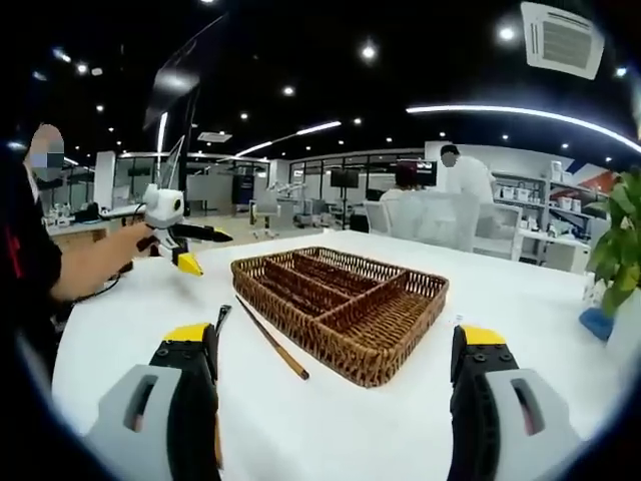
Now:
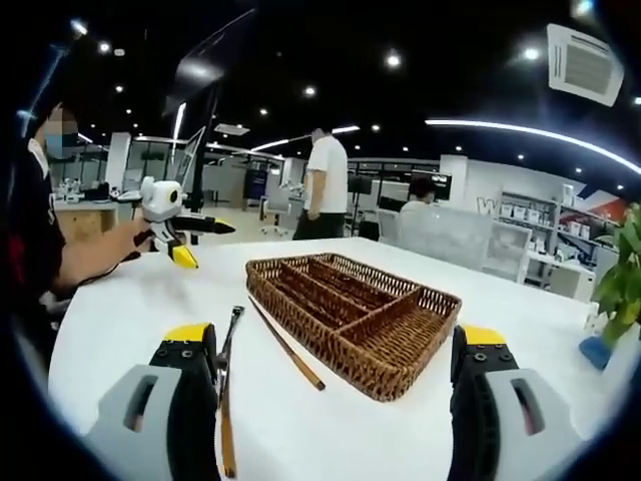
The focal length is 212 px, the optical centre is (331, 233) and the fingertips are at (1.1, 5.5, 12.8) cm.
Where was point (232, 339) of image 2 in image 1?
[219, 336]
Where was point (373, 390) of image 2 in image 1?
[356, 376]
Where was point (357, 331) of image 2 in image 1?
[339, 318]
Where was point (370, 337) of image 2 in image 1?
[355, 324]
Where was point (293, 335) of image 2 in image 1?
[278, 327]
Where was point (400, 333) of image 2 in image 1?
[386, 318]
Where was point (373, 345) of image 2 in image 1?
[358, 331]
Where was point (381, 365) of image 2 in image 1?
[360, 349]
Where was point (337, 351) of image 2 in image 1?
[318, 338]
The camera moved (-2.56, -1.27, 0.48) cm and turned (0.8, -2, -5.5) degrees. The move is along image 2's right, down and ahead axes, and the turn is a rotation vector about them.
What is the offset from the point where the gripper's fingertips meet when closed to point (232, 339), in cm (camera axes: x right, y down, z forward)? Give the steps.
In image 1: (219, 336)
Lens distortion: too large to triangulate
Estimated depth ≈ 24.0 cm
Right of the camera ≈ -13.5 cm
Down from the camera ≈ 14.6 cm
From the fingertips = (right, down, depth) − fingertips = (-13.5, 14.6, 24.0) − (1.1, 5.5, 12.8) = (-14.6, 9.1, 11.2) cm
If I closed now, would that point be between the fingertips? no
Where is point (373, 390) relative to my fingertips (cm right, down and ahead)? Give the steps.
In image 1: (356, 376)
Lens distortion: too large to triangulate
Estimated depth ≈ 17.3 cm
Right of the camera ≈ 4.4 cm
Down from the camera ≈ 16.4 cm
From the fingertips = (right, down, depth) − fingertips = (4.4, 16.4, 17.3) − (1.1, 5.5, 12.8) = (3.3, 10.9, 4.5) cm
If I closed now, would that point be between the fingertips? no
